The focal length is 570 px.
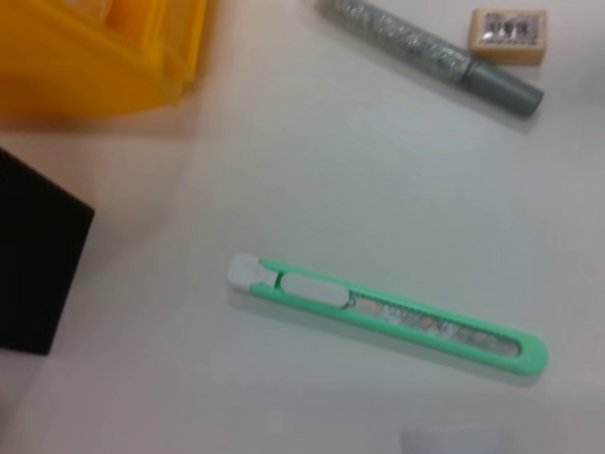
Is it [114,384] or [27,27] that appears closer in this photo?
[27,27]

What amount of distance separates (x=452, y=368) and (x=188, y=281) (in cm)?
11.7

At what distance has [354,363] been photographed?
0.23m

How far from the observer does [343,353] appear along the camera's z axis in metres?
0.23

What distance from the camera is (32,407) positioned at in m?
0.25

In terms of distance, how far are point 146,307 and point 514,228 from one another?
161 mm

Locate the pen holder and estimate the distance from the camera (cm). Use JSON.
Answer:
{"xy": [34, 256], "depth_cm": 23.7}

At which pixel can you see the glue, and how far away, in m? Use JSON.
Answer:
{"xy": [435, 52], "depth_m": 0.257}

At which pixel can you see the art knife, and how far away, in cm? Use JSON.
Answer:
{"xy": [388, 317], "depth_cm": 22.8}

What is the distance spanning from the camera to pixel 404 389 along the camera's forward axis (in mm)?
226

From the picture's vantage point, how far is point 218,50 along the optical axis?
293 millimetres

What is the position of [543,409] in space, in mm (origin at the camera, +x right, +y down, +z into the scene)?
(91, 67, 216)

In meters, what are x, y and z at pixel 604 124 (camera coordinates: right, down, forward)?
(0.130, -0.044, 0.246)

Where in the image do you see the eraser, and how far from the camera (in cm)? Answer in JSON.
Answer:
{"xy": [509, 34], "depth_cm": 25.3}

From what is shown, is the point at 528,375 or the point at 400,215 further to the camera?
the point at 400,215

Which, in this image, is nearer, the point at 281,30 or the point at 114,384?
the point at 114,384

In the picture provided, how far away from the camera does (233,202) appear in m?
0.27

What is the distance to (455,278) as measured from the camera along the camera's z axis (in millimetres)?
236

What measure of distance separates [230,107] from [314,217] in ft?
0.24

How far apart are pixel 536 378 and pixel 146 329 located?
16.0cm

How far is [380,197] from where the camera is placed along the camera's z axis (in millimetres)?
253

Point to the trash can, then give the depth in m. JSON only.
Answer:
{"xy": [95, 47], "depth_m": 0.215}
